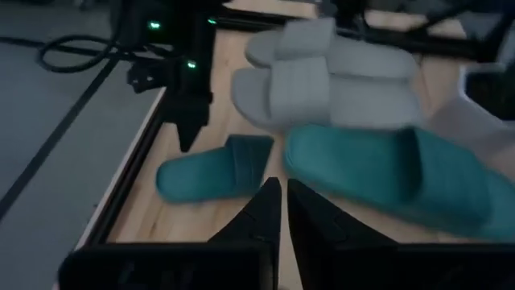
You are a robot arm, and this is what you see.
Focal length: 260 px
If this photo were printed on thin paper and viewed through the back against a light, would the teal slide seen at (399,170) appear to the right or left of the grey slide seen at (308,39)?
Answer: left
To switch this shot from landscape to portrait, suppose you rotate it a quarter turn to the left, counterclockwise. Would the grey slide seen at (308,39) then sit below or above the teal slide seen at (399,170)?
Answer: below
